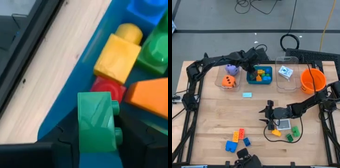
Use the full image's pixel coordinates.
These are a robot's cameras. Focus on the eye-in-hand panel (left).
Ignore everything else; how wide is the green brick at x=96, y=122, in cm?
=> Roughly 1.9 cm
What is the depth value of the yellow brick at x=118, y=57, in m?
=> Roughly 0.134 m
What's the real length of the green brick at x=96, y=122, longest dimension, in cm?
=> Roughly 3.2 cm
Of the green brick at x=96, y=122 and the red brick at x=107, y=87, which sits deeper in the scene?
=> The red brick
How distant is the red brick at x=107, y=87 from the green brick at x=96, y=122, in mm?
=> Roughly 54 mm
